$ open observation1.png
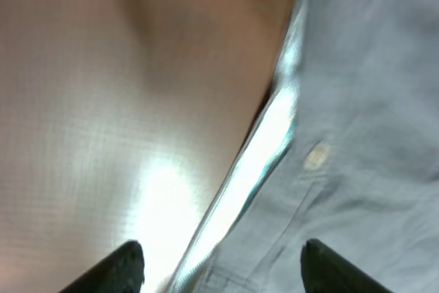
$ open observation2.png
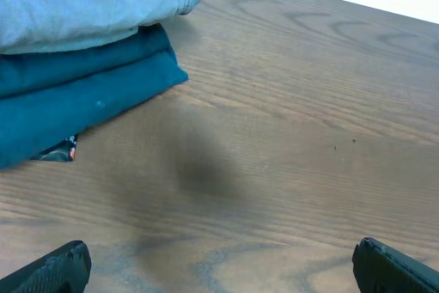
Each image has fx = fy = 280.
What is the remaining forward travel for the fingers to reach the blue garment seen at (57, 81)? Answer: 20.7 centimeters.
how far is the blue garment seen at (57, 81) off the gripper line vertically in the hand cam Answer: 1.6 centimeters up.
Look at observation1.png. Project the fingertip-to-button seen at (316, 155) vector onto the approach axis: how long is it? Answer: 11.6 centimeters.
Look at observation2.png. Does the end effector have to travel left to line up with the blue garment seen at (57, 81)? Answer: Yes.
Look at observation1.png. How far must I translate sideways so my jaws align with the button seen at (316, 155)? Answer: 7.0 centimeters right.
